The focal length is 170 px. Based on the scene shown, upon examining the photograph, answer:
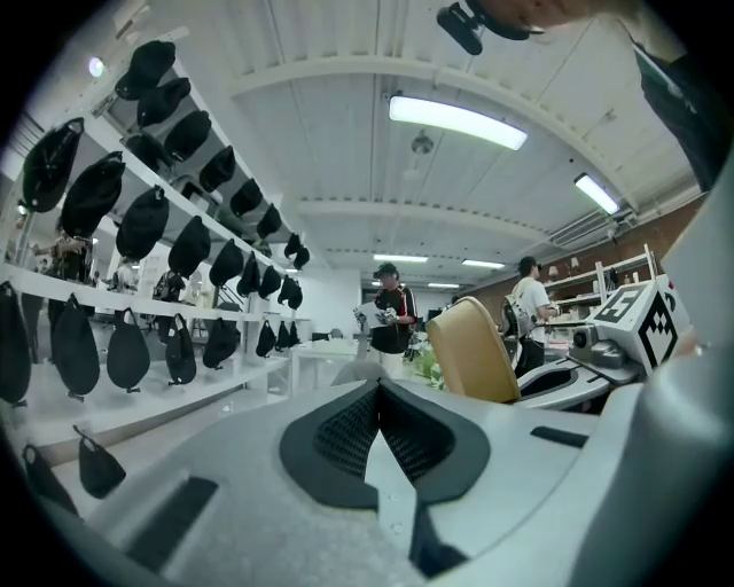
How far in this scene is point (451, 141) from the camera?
137.8 centimetres

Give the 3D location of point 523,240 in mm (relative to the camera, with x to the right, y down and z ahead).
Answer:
(3199, -1137, 2892)

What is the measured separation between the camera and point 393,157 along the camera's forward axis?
1.703 metres

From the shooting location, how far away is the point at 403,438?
2.89 inches

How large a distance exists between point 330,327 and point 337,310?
0.553 meters

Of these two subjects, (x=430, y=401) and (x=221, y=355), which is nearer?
(x=430, y=401)

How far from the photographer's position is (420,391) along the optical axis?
92 millimetres

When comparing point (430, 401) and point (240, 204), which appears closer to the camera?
point (430, 401)

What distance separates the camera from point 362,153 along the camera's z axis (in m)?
1.654

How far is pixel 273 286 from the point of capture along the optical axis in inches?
45.61

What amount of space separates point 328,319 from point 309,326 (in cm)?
60.4

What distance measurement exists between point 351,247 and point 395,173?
7.851ft

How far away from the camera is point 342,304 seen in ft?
16.836

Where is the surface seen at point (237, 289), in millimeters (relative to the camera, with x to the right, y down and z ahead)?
(-780, -25, 861)

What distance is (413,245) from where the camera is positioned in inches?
155.96

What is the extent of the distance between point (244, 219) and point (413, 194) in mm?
2179

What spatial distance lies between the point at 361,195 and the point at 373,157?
0.716 m

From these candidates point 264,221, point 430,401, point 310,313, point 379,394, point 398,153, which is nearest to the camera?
point 430,401

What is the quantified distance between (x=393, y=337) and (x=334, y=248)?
10.759ft

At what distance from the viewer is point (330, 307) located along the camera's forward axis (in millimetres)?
5075

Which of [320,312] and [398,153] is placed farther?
[320,312]

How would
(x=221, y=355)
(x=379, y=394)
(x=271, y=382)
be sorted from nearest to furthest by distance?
(x=379, y=394), (x=221, y=355), (x=271, y=382)

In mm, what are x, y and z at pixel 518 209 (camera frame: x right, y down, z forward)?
(2448, -1415, 2207)
